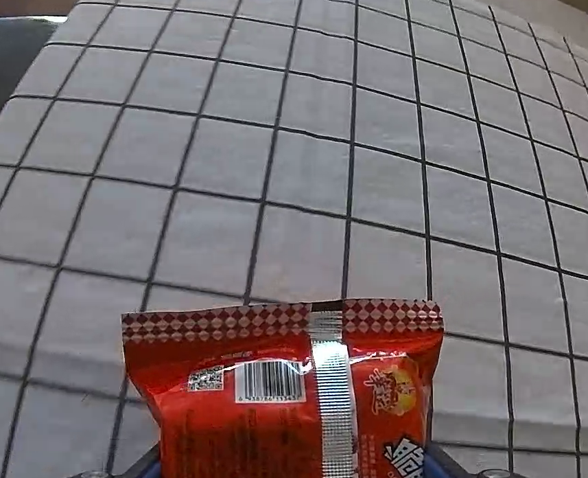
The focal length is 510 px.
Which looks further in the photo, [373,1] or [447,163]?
[373,1]

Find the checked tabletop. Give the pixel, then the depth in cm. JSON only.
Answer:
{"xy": [370, 158], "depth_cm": 25.0}

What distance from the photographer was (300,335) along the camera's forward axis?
0.14m

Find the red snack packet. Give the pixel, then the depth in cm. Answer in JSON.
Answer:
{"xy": [294, 453], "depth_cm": 11.9}

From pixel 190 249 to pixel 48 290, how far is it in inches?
2.34

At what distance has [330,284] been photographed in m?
0.21

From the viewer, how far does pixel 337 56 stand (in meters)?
0.29

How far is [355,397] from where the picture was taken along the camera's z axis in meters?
0.13

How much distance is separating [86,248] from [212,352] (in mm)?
89

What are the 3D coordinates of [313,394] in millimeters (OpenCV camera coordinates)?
(5, 40, 128)

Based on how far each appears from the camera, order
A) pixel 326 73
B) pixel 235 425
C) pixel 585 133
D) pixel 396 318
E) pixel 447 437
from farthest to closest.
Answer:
pixel 585 133 > pixel 326 73 > pixel 447 437 > pixel 396 318 > pixel 235 425

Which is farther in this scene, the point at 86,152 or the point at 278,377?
the point at 86,152

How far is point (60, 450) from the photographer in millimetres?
153

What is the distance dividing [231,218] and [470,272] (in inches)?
4.29

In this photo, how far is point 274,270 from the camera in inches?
8.13

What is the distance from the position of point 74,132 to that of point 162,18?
0.10m

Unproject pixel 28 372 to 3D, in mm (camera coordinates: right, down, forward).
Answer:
(-97, 45, 165)

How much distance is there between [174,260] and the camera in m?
0.20

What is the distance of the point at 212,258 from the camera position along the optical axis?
20.4 centimetres
